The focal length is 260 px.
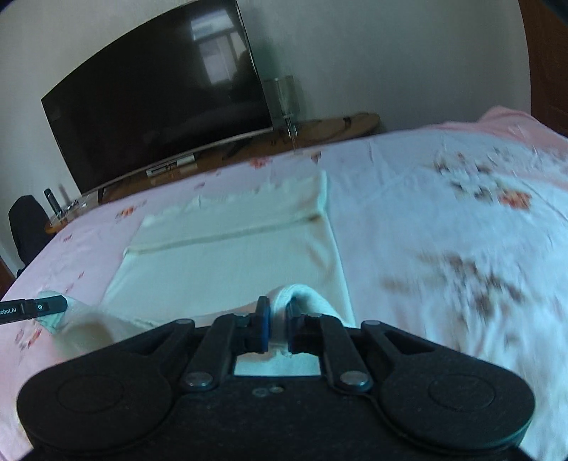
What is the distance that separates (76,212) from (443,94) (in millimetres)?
2236

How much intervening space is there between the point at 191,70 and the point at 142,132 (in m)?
0.385

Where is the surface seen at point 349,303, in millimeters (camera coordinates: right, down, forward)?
(72, 64, 261)

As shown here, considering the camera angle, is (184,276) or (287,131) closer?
(184,276)

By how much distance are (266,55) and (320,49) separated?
267 mm

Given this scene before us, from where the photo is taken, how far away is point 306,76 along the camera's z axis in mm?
1130

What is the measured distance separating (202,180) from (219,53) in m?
0.623

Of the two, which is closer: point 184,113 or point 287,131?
point 184,113

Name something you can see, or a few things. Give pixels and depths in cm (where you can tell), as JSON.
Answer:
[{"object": "dark television", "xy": [156, 103], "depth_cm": 98.2}, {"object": "turned-over band", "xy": [226, 229]}]

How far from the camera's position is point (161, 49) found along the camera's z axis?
0.826 m

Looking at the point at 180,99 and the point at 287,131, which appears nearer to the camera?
the point at 180,99

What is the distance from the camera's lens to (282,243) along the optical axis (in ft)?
1.214

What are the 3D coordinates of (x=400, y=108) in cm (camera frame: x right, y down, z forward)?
(64.4, -71.0, 118.2)

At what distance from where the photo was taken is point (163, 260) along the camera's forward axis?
15.99 inches

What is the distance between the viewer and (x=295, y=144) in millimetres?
1017

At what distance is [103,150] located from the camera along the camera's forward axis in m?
1.097

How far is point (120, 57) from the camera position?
2.684 ft

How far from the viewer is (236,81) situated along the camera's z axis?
3.074 feet
